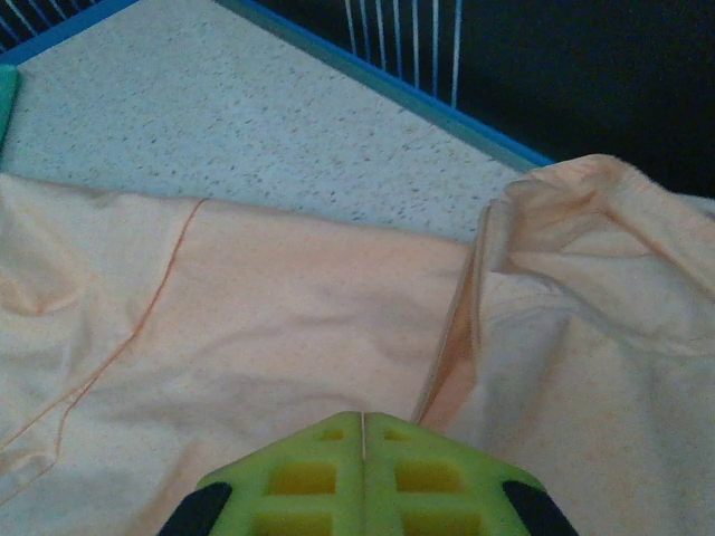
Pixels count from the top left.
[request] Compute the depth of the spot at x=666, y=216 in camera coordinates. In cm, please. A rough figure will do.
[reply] 20 centimeters
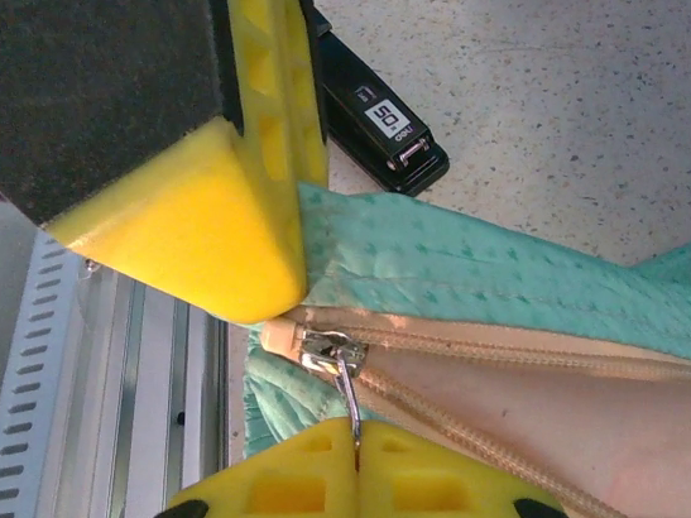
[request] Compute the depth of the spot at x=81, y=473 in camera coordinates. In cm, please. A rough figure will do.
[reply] 24 centimeters
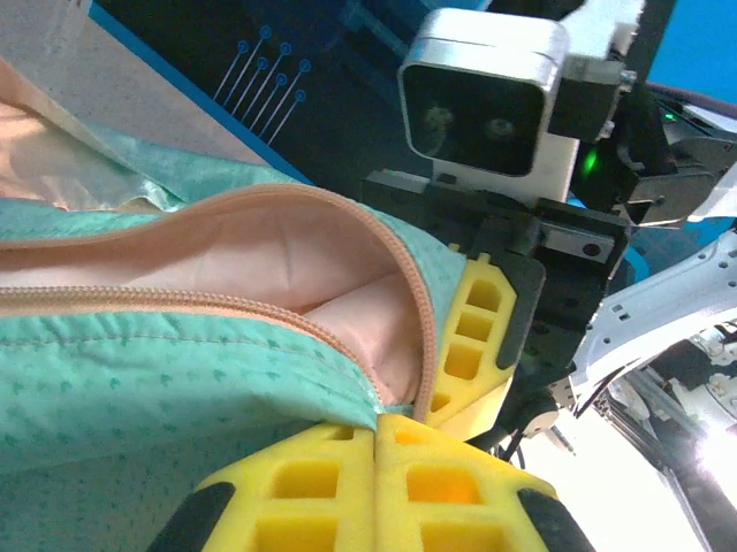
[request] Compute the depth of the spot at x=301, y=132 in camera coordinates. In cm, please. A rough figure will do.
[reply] 71 centimeters
